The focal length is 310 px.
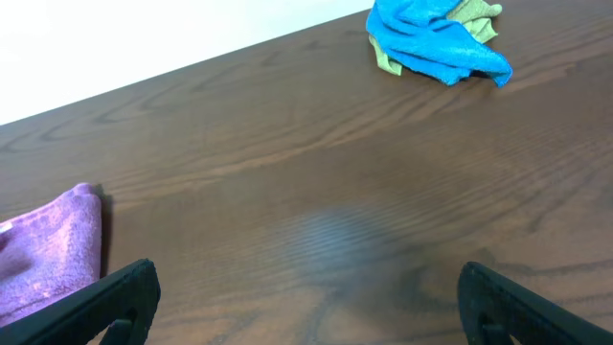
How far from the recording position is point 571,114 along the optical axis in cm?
35.2

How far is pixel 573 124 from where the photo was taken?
343mm

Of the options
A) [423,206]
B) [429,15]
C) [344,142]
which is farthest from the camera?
[429,15]

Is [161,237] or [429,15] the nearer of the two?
[161,237]

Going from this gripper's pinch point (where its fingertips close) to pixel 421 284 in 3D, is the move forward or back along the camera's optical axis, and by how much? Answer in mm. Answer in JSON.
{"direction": "forward", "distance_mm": 176}

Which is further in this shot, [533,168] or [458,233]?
[533,168]

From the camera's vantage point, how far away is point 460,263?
275mm

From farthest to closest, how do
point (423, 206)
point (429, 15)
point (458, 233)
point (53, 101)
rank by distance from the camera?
point (53, 101)
point (429, 15)
point (423, 206)
point (458, 233)

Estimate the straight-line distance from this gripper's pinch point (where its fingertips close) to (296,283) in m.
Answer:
0.214

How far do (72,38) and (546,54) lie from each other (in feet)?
2.611

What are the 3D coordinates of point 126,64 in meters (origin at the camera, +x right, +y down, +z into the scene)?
(-0.362, -0.217, 0.630)

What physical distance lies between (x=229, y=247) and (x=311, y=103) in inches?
9.70

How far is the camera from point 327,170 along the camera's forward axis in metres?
0.378

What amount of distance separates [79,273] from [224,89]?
1.159ft

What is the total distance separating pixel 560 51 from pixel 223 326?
545 millimetres

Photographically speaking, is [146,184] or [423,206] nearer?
[423,206]

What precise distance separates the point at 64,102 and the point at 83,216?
42.3cm

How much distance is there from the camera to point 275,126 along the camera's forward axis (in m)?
0.454

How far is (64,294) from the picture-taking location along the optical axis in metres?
0.323

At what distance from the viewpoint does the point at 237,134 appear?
46.1cm

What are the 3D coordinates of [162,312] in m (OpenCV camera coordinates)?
(-0.140, 0.140, 0.305)

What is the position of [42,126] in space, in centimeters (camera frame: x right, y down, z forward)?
(-52.2, -9.0, 61.5)

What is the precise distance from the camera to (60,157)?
0.527 m

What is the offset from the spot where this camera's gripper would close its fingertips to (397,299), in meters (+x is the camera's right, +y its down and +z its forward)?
(0.081, 0.076, 0.172)

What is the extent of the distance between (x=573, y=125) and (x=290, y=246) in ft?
1.114

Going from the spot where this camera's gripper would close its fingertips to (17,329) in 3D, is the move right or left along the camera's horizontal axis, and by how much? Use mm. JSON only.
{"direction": "left", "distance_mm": 53}

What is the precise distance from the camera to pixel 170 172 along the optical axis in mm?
439
